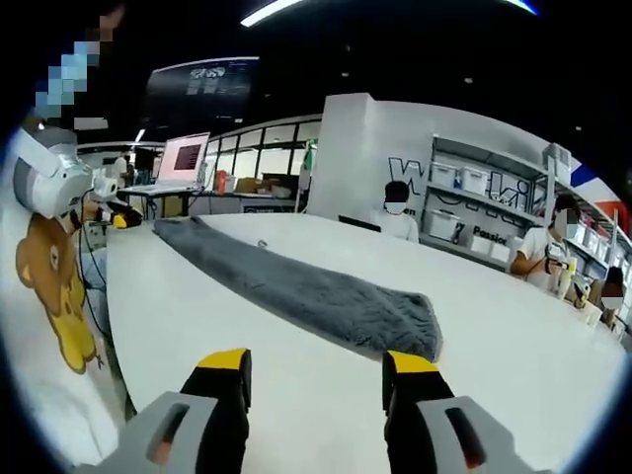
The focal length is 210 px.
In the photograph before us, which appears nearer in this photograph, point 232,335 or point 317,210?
point 232,335

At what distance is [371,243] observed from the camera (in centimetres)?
80.0

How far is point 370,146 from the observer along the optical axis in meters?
2.556

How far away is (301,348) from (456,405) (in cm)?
17.7

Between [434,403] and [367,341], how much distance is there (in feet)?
0.561

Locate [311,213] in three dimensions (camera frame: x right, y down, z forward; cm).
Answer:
(-9.8, -58.3, 305.9)

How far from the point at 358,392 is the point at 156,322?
0.230 meters

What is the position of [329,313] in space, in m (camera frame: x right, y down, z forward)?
(0.014, 0.074, 0.248)

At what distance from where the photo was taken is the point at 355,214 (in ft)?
9.130

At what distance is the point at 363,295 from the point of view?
0.290 m

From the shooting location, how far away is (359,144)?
102.31 inches

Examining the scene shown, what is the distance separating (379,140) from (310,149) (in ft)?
3.191

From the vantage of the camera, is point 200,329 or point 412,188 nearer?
point 200,329

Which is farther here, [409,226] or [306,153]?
[306,153]

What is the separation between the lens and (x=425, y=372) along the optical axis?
74 mm

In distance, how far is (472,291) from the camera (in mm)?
430

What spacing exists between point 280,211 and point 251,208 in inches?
19.31

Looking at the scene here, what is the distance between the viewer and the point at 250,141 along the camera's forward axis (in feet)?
14.643

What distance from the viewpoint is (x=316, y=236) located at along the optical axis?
2.465 feet

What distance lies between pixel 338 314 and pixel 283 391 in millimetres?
122

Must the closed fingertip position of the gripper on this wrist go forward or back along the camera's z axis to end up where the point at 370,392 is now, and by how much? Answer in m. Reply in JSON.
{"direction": "forward", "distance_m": 0.025}

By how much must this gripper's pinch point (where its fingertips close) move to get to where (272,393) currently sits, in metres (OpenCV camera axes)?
(-0.049, 0.061, 0.012)

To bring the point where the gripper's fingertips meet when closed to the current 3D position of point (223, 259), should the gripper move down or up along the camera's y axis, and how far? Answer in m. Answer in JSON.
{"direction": "up", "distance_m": 0.044}

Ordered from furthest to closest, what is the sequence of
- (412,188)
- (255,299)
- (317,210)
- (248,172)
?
(248,172)
(317,210)
(412,188)
(255,299)

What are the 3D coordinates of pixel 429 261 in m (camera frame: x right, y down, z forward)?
(0.396, 0.029, 0.668)

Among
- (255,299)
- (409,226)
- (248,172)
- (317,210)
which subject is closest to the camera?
(255,299)

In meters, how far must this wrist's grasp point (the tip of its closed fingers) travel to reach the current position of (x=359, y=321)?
0.115
